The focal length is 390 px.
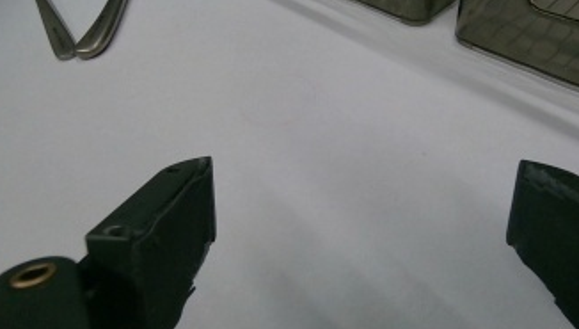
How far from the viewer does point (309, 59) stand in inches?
8.35

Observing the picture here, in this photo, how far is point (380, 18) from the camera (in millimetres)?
226

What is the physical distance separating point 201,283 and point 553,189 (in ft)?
0.370

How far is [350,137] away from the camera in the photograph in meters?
0.171

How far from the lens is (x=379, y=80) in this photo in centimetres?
19.2

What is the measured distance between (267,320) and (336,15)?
0.184 m

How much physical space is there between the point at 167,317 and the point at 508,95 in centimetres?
17.0

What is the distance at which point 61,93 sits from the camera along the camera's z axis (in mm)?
229

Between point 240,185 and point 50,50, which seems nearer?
point 240,185

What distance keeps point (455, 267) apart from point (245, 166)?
0.093 metres

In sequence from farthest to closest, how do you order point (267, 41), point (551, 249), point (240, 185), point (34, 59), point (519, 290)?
1. point (34, 59)
2. point (267, 41)
3. point (240, 185)
4. point (519, 290)
5. point (551, 249)

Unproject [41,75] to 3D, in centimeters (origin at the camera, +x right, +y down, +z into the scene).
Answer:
(-14.9, -5.4, 24.4)

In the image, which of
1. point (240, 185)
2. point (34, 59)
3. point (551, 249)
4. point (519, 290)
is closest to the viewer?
point (551, 249)

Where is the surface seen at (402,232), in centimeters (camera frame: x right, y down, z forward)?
(4.1, 2.4, 13.8)

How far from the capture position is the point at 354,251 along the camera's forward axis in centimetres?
13.7

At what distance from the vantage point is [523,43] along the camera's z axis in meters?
0.172

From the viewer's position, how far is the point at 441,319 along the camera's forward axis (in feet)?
0.385

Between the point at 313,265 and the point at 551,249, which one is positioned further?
the point at 313,265

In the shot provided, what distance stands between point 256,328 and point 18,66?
0.770ft

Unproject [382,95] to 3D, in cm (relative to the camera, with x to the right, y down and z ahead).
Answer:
(4.6, -3.4, 18.4)

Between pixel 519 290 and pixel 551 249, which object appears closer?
pixel 551 249

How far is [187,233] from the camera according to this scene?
7.9 cm
